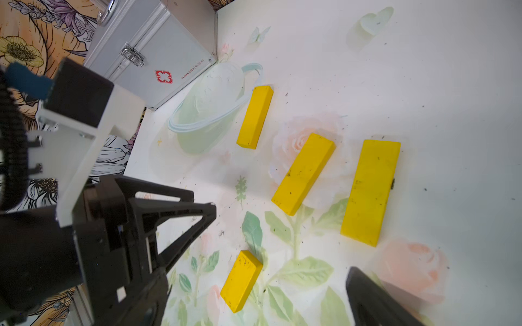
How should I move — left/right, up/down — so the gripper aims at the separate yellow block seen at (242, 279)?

Left by 1.8 cm, down by 12.2 cm.

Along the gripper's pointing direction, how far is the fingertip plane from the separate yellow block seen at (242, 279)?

8.1 cm.

